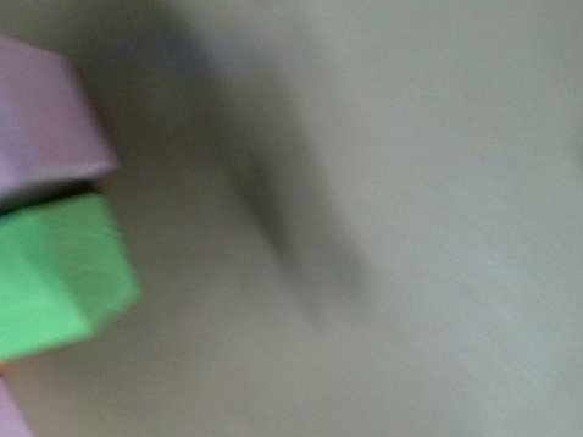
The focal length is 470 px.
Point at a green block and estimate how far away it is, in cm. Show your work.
Position in the image: (38, 277)
Edges: (12, 213), (65, 343)
Apparent size = √((65 - 12)² + (343 - 213)²) = 140 px
Physical size ≈ 6.1 cm
Distance = focal length · physical size / apparent size = 470 · 6.1 / 140 = 20.5 cm
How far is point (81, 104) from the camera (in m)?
0.243
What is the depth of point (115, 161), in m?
0.252
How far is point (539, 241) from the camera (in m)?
0.232
